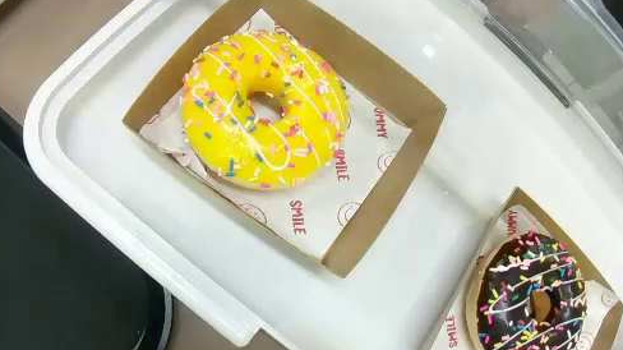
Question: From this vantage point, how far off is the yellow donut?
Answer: 231 millimetres

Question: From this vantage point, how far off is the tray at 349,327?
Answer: 257 millimetres

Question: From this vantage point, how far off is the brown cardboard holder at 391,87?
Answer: 270 millimetres

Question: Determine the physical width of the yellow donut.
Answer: 89 millimetres

